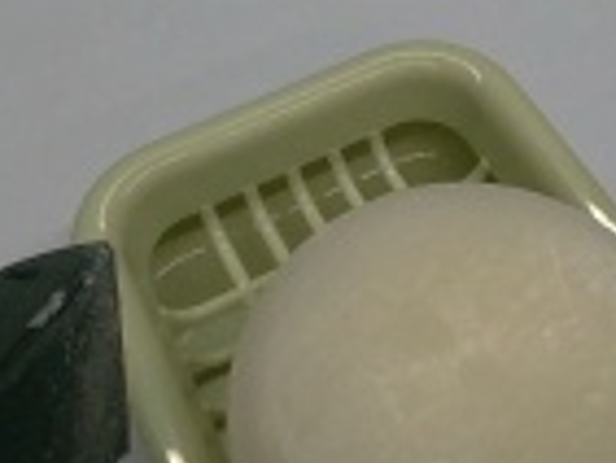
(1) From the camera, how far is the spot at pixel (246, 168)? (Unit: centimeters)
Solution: That's 17.3 centimeters.
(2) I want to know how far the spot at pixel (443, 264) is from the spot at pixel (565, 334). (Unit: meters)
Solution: The distance is about 0.019 meters.
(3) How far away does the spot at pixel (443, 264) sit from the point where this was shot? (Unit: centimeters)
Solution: About 12.8 centimeters.
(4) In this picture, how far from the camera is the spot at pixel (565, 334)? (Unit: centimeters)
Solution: About 12.1 centimeters from the camera.
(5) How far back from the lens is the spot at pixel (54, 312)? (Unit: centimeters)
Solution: Depth: 8.5 centimeters.
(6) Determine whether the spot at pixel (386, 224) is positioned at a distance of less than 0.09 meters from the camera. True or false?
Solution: false
